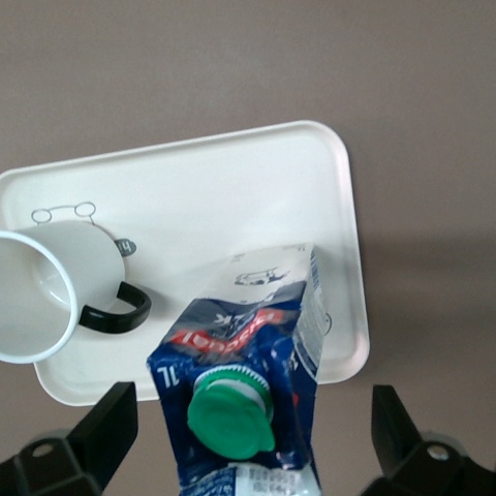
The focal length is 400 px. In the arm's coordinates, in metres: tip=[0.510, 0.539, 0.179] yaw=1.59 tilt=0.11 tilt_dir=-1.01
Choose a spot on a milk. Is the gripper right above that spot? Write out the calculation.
Milk: pixel (246, 381)
Where the gripper would land: (258, 395)
Gap right in the picture: about -0.002 m
Gap up in the picture: about 0.012 m
Picture right, in the arm's axes = (cos(yaw), sin(yaw)) = (cos(1.59), sin(1.59)) = (-0.019, 1.000)
Picture up, in the arm's axes = (-sin(yaw), cos(yaw)) = (-1.000, -0.019)
Move = gap right * picture right + gap up * picture up = -0.002 * (-0.019, 1.000) + 0.012 * (-1.000, -0.019) = (-0.012, -0.002) m
Goal = tip + move = (0.510, 0.539) + (-0.012, -0.002) = (0.498, 0.537) m
Length of the move = sqrt((-0.012)^2 + (-0.002)^2) = 0.012 m
Lined up (within 0.02 m)? 0.012 < 0.02, so yes
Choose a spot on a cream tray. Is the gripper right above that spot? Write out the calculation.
Cream tray: pixel (211, 191)
Where the gripper would land: (258, 395)
Gap right in the picture: about -0.065 m
Gap up in the picture: about 0.077 m
Picture right, in the arm's axes = (cos(yaw), sin(yaw)) = (cos(1.59), sin(1.59)) = (-0.019, 1.000)
Picture up, in the arm's axes = (-sin(yaw), cos(yaw)) = (-1.000, -0.019)
Move = gap right * picture right + gap up * picture up = -0.065 * (-0.019, 1.000) + 0.077 * (-1.000, -0.019) = (-0.076, -0.066) m
Goal = tip + move = (0.510, 0.539) + (-0.076, -0.066) = (0.434, 0.473) m
Length of the move = sqrt((-0.076)^2 + (-0.066)^2) = 0.101 m
Lined up (within 0.02 m)? 0.101 >= 0.02, so no
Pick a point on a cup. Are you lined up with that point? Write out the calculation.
Cup: pixel (17, 296)
Where the gripper would land: (258, 395)
Gap right in the picture: about -0.222 m
Gap up in the picture: about -0.006 m (measured parallel to the ground, though from here the point appears above the landing spot)
Picture right, in the arm's axes = (cos(yaw), sin(yaw)) = (cos(1.59), sin(1.59)) = (-0.019, 1.000)
Picture up, in the arm's axes = (-sin(yaw), cos(yaw)) = (-1.000, -0.019)
Move = gap right * picture right + gap up * picture up = -0.222 * (-0.019, 1.000) + (-0.006) * (-1.000, -0.019) = (0.010, -0.222) m
Goal = tip + move = (0.510, 0.539) + (0.010, -0.222) = (0.520, 0.317) m
Length of the move = sqrt(0.010^2 + (-0.222)^2) = 0.222 m
Lined up (within 0.02 m)? 0.222 >= 0.02, so no
